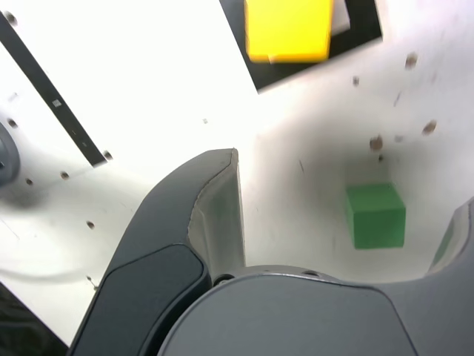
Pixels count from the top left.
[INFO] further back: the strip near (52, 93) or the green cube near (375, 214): The strip
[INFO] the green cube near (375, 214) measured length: 6 cm
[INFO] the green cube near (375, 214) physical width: 4 cm
